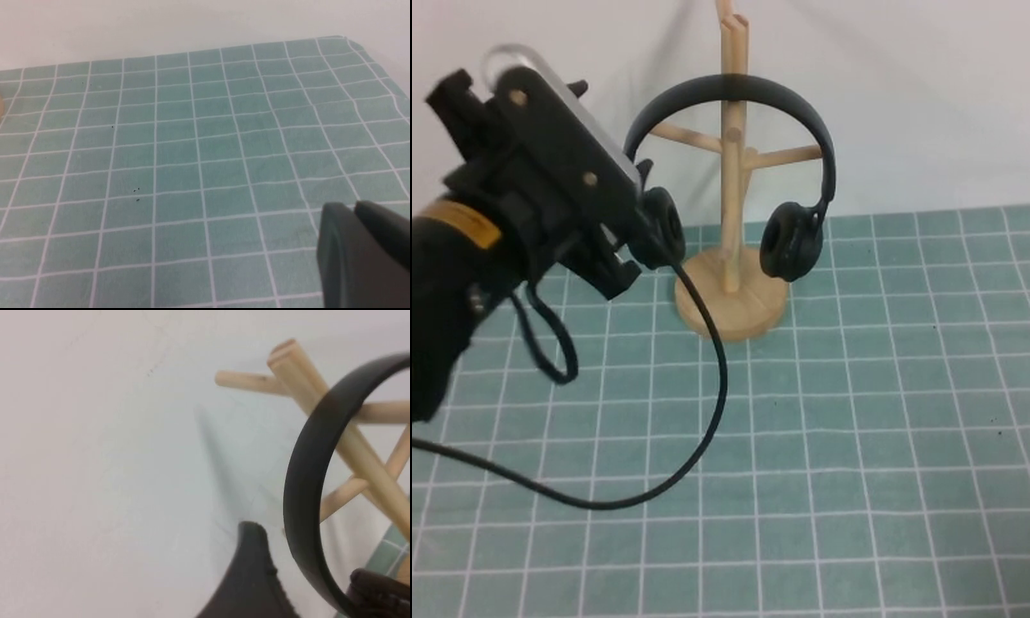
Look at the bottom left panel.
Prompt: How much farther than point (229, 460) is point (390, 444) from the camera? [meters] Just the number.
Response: 0.103

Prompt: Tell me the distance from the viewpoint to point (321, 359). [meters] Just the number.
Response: 0.382

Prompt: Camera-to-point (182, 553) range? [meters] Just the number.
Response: 0.351

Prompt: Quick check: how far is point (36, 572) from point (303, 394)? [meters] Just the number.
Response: 0.232

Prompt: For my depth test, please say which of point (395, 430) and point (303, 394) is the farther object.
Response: point (395, 430)

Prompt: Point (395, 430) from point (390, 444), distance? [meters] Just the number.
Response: 0.017

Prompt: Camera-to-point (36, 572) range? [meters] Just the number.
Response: 0.297

